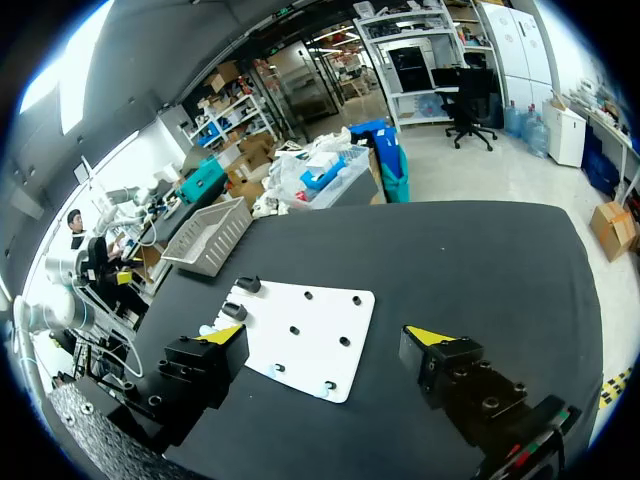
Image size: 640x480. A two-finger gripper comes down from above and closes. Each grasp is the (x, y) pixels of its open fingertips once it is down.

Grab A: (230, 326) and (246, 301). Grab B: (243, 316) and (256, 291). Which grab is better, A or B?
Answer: A

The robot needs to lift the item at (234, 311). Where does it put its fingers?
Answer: [[233, 325], [243, 302]]

